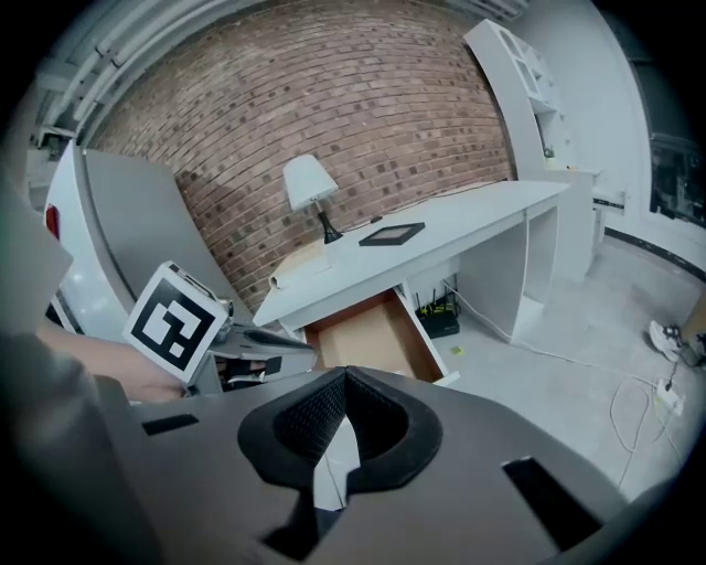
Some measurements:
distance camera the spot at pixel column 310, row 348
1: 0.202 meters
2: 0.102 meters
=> 1
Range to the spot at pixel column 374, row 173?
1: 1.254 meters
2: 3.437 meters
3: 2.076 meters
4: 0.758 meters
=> 4
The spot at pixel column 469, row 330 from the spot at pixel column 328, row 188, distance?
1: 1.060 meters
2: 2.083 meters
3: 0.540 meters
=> 1
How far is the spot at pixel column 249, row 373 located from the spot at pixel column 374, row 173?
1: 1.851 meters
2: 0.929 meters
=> 2
